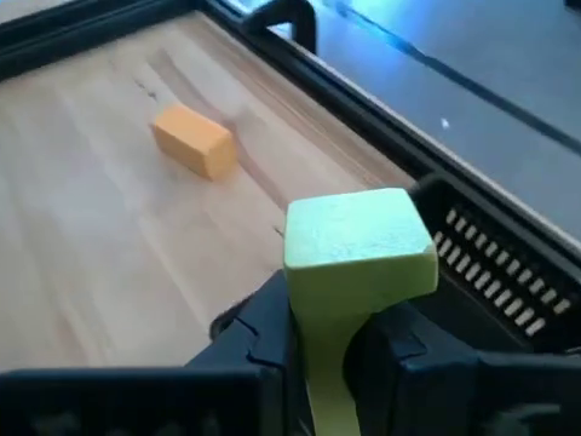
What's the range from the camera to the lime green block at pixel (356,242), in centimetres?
The range from the camera to the lime green block at pixel (356,242) is 8.0 cm.
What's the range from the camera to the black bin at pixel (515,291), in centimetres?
The range from the camera to the black bin at pixel (515,291) is 21.9 cm.
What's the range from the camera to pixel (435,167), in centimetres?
The range from the camera to pixel (435,167) is 28.6 cm.
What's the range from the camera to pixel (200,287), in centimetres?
The range from the camera to pixel (200,287) is 24.9 cm.
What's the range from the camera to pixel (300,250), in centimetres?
The range from the camera to pixel (300,250) is 8.1 cm.
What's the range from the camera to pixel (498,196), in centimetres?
The range from the camera to pixel (498,196) is 26.3 cm.
